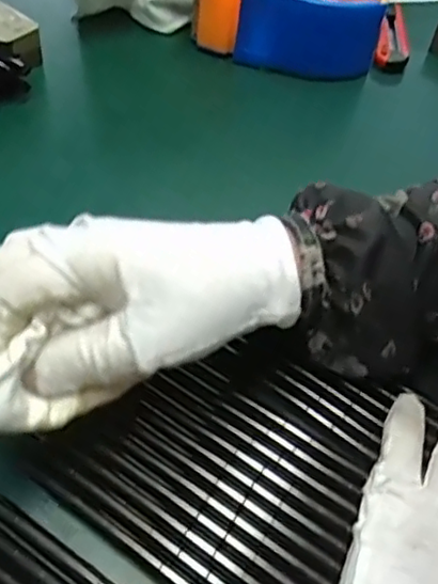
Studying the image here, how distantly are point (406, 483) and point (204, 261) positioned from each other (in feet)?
0.403

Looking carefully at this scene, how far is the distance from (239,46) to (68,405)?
31.9 cm

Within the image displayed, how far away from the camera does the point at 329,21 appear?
457 mm

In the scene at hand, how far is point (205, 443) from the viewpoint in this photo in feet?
1.007

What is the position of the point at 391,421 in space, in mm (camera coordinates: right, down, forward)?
(78, 58, 312)

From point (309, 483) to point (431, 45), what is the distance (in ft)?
1.230

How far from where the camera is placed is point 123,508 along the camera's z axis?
0.289 meters

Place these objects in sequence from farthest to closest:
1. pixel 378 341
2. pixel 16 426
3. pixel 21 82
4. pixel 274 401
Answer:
pixel 21 82, pixel 274 401, pixel 378 341, pixel 16 426

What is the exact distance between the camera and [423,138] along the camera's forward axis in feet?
1.692

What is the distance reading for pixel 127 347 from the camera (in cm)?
25.3

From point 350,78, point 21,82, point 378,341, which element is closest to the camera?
point 378,341

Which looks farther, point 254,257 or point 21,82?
point 21,82

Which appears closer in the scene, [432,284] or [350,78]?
[432,284]

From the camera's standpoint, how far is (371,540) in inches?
10.50

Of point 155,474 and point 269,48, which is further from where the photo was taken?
point 269,48

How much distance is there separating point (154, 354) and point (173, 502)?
74mm

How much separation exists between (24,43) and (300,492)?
34.6cm

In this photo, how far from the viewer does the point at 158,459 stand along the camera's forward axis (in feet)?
0.990

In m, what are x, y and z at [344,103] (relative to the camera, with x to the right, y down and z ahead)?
(0.096, -0.145, 0.503)

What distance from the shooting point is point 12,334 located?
25.7 centimetres

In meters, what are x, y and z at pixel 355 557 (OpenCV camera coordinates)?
(0.052, 0.100, 0.268)

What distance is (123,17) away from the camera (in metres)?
0.527

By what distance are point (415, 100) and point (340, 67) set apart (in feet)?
0.215
